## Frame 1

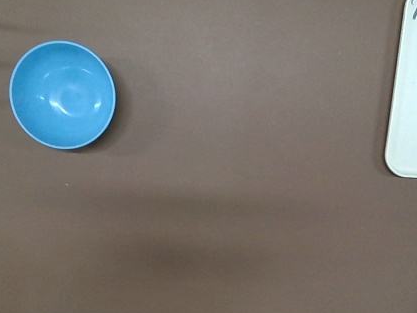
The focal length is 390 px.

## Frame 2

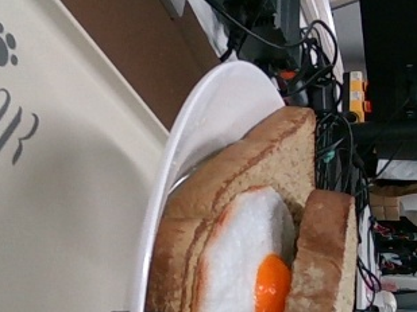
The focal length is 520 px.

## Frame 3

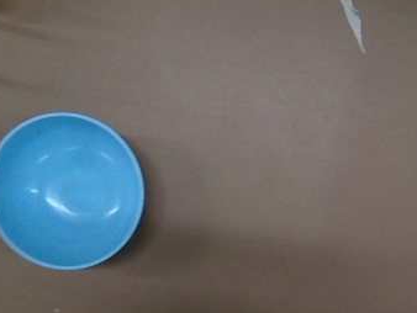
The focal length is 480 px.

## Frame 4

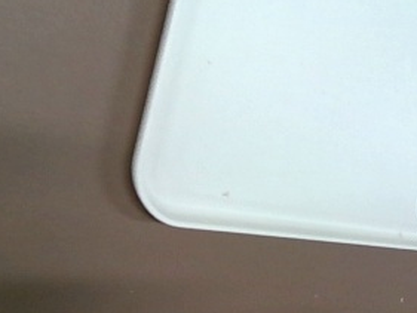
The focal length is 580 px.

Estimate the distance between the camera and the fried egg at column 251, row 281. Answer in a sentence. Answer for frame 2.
The camera sees the fried egg at column 251, row 281 at a depth of 8.0 in.
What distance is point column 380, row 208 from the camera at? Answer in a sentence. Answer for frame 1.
The estimated depth of point column 380, row 208 from the camera is 22.4 in.
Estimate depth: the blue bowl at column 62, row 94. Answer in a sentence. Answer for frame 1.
The camera sees the blue bowl at column 62, row 94 at a depth of 20.9 in.
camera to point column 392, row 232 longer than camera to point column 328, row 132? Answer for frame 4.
Yes
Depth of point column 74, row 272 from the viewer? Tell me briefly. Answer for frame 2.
Point column 74, row 272 sits 10.9 in from the camera.
